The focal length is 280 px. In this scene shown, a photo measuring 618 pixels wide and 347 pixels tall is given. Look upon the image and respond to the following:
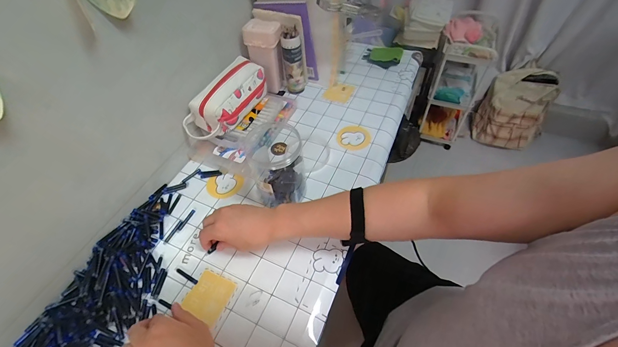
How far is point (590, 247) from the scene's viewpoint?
21.7 cm

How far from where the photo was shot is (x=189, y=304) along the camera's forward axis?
1.540 ft

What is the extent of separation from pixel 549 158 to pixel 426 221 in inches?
71.06

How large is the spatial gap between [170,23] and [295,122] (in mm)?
337

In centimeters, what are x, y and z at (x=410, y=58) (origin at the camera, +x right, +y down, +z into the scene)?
(31.9, -36.1, 88.7)

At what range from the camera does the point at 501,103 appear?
60.07 inches

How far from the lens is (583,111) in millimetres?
1563

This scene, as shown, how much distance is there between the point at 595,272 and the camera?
20.7 centimetres

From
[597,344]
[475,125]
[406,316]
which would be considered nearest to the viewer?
[597,344]

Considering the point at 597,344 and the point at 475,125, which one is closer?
the point at 597,344

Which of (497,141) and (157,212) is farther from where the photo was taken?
(497,141)

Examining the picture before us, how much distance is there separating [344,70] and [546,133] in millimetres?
1540

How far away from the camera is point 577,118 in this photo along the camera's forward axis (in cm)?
158.4

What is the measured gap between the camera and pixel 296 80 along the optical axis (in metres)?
0.76

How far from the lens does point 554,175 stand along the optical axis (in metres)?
0.27

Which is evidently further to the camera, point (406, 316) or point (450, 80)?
point (450, 80)

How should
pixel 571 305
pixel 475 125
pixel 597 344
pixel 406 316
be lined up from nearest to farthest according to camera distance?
pixel 597 344
pixel 571 305
pixel 406 316
pixel 475 125

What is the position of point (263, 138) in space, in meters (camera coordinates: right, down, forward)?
(-0.108, -0.083, 0.673)

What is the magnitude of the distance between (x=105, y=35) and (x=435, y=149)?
167.3 centimetres

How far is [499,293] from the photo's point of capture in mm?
273

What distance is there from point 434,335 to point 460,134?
160.4 cm

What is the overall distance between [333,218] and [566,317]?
0.27m

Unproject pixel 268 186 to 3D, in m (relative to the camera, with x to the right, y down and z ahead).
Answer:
(-0.072, 0.024, 0.508)
